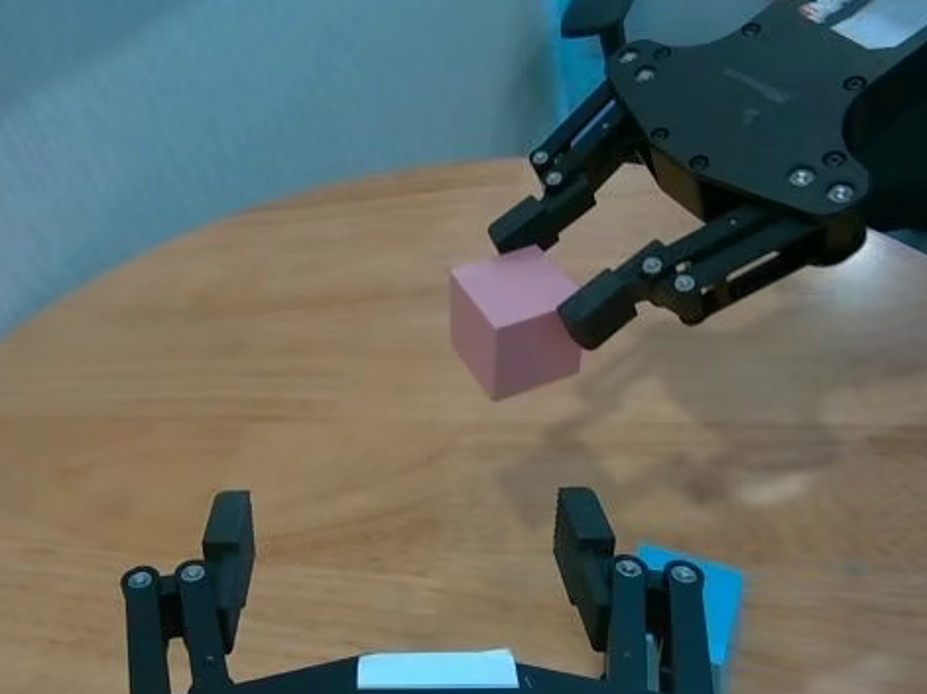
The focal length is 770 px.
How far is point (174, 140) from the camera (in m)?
0.623
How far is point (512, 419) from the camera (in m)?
0.332
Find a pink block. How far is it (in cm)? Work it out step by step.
Pixel: (510, 339)
Edges: (499, 258), (532, 385)
Size in the image = √((532 - 499)² + (385 - 258)²) = 131 px
Physical size ≈ 3.9 cm
Distance from the camera = focal length · physical size / size in the image = 770 · 3.9 / 131 = 22.9 cm
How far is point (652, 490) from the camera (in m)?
0.286
